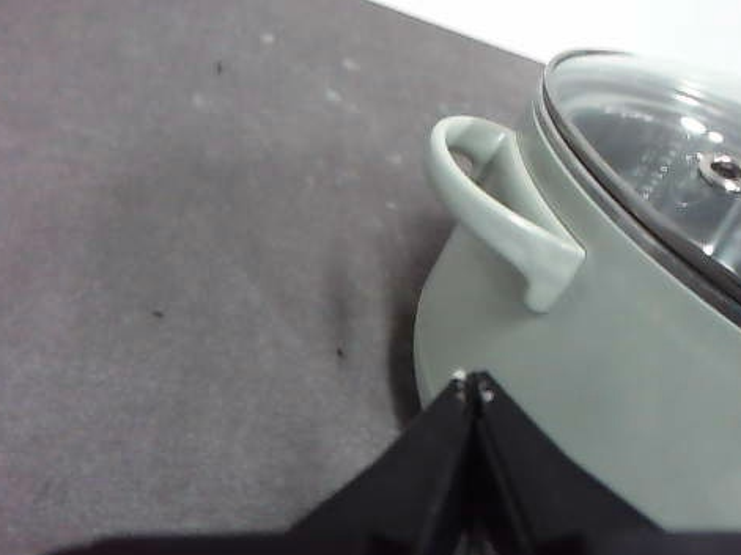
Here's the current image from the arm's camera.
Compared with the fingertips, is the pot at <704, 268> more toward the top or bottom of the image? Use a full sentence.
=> The pot at <704, 268> is closer to the top edge than the fingertips.
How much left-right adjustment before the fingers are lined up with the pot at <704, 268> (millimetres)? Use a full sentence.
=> To line the gripper up with the pot at <704, 268>, it needs to move 59 mm to the right.
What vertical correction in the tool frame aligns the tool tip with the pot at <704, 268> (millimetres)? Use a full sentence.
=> From the hand camera's perspective, the pot at <704, 268> is offset from the gripper centerline by 4 mm up.
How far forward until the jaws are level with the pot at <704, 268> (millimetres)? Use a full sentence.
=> Along the tool axis, the pot at <704, 268> sits beyond the tool tip by 55 mm.
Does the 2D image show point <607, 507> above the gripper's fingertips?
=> No.
